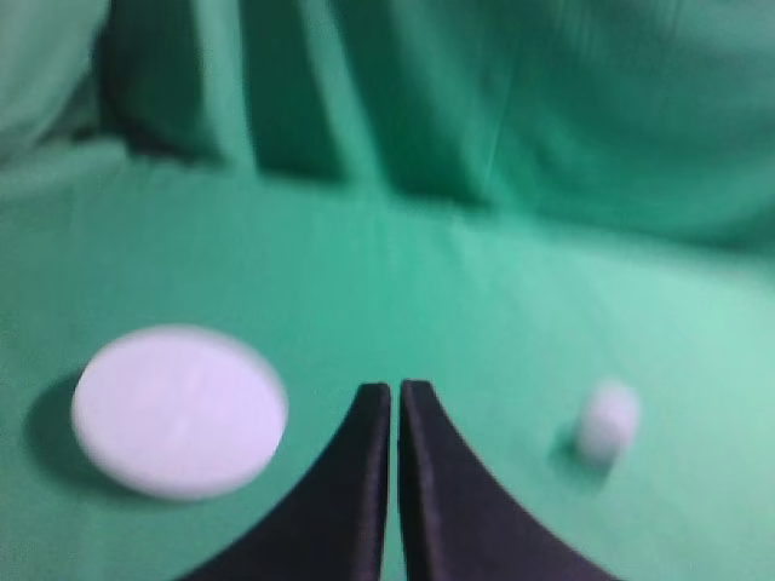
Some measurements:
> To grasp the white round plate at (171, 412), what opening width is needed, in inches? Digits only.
4.5
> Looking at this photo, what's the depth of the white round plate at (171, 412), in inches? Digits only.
12.9
